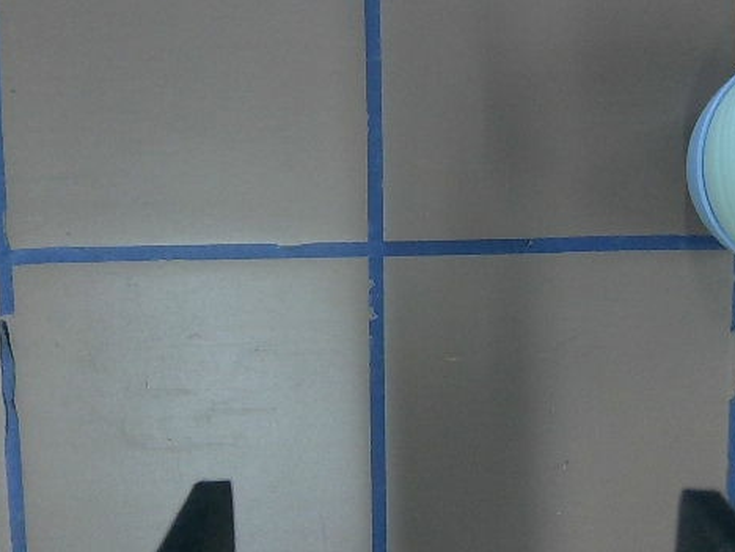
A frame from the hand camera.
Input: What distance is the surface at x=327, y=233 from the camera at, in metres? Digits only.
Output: 0.474
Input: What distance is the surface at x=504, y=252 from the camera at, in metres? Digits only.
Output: 0.476
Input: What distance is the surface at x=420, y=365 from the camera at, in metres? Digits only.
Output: 0.483
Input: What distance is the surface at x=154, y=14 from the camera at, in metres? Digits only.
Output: 0.458
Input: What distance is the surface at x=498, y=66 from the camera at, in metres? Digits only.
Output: 0.463
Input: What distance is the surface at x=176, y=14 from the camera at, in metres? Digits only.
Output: 0.458
